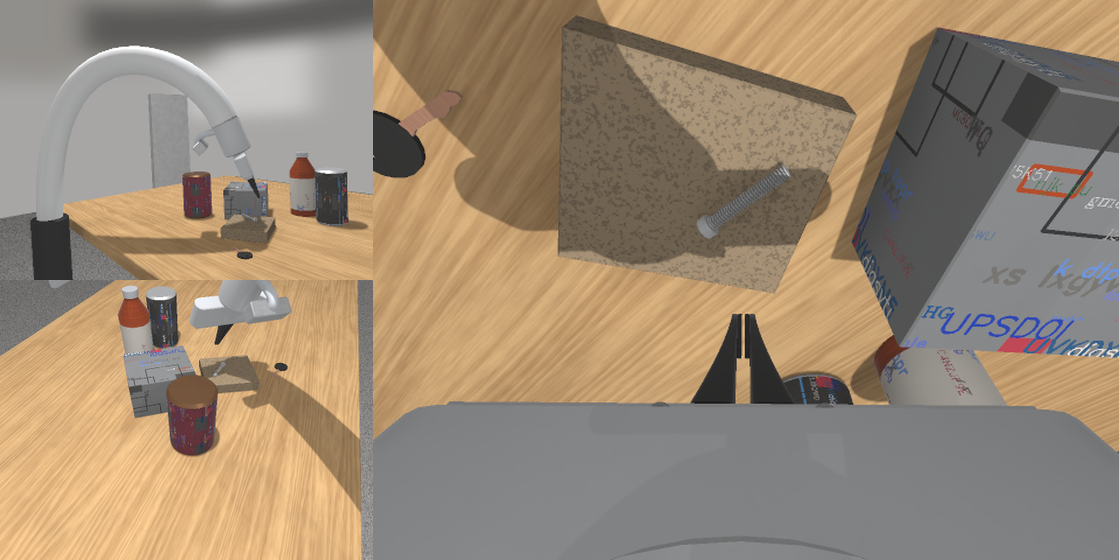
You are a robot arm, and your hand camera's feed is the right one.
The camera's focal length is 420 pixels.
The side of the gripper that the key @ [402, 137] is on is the left.
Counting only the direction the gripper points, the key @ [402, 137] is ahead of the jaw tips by 3.8 cm.
